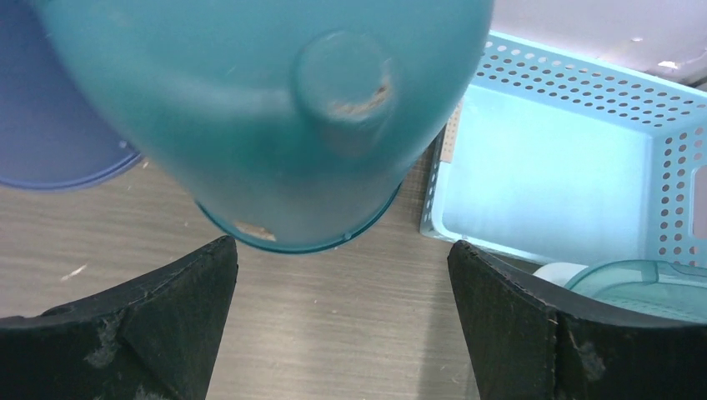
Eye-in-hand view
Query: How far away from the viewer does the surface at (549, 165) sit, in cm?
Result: 42.1 cm
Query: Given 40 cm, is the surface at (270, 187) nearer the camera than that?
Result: Yes
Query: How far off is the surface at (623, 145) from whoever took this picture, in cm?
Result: 43.6 cm
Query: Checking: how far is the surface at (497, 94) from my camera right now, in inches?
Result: 16.9 in
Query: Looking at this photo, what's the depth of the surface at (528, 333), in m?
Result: 0.084 m
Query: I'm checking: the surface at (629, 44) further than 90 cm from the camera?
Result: No
